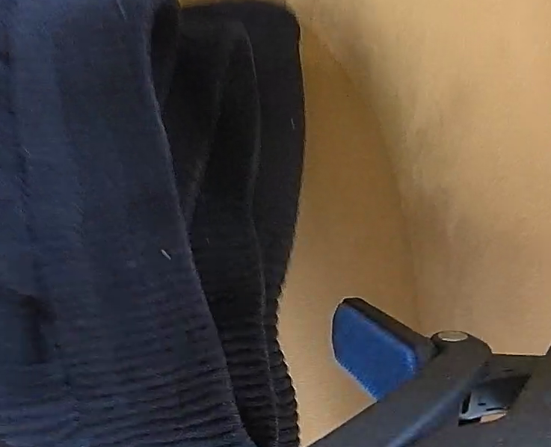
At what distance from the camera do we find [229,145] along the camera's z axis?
0.197 meters

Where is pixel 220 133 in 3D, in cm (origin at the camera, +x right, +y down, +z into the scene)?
(-2.0, -3.2, 19.7)

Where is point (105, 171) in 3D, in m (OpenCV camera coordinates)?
(-0.053, -0.016, 0.167)

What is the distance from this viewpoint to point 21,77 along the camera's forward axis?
0.164m

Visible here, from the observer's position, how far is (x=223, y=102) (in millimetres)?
199

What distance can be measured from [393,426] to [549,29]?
12.4cm

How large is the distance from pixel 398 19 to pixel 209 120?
0.089m

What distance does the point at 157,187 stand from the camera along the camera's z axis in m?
0.169

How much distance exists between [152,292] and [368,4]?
154 mm

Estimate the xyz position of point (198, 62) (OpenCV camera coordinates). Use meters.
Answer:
(-0.027, -0.058, 0.194)

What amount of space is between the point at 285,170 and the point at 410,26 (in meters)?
0.075

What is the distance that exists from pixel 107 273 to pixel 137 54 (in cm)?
7.1

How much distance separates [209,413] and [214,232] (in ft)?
0.199

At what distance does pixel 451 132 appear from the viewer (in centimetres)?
19.7

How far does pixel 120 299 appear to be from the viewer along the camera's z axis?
0.162 m

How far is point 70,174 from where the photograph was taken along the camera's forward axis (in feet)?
0.542

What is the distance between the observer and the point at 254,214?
20.1 centimetres

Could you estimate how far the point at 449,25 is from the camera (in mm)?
182
